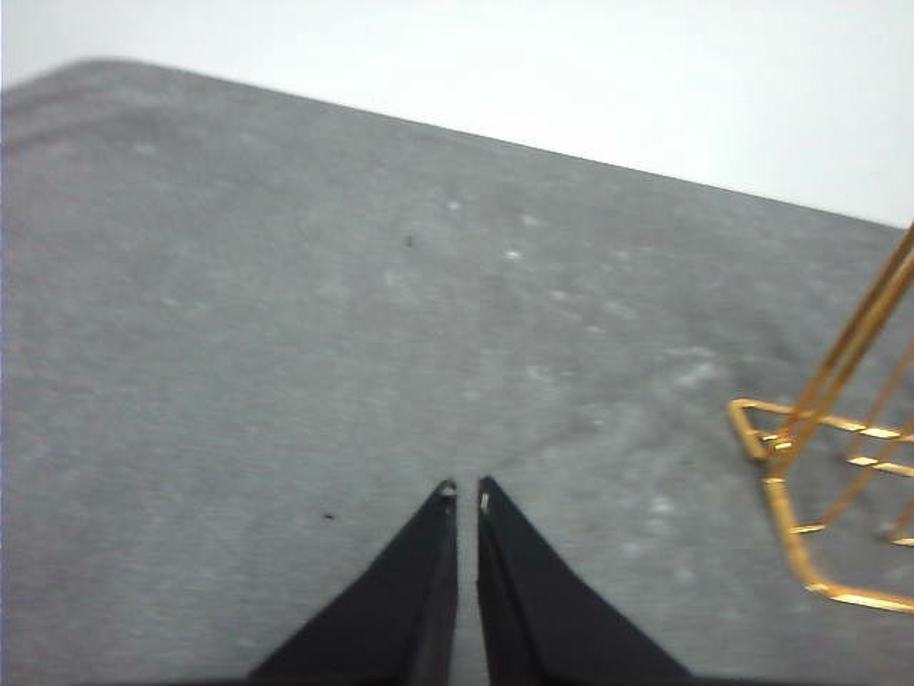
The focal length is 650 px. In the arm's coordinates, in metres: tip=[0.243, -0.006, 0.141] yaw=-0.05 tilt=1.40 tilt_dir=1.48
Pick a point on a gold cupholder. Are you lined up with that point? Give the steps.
Gold cupholder: at (801, 473)
Where the gripper would land, going straight down: below the image
Gap right in the image ≈ 0.205 m
Gap up in the image ≈ 0.170 m
Image right, in the arm's axes = (cos(yaw), sin(yaw)) = (cos(-0.05), sin(-0.05)) = (0.999, -0.050)
Image up, in the arm's axes = (-sin(yaw), cos(yaw)) = (0.050, 0.999)
Move = gap right × image right + gap up × image up = 0.205 × (0.999, -0.050) + 0.170 × (0.050, 0.999) = (0.213, 0.160) m
Target = tip + move = (0.243, -0.006) + (0.213, 0.160) = (0.456, 0.154) m
Distance to move = √(0.213² + 0.160²) = 0.266 m
Lined up (within 0.02 m)? 0.266 ≥ 0.02, so no
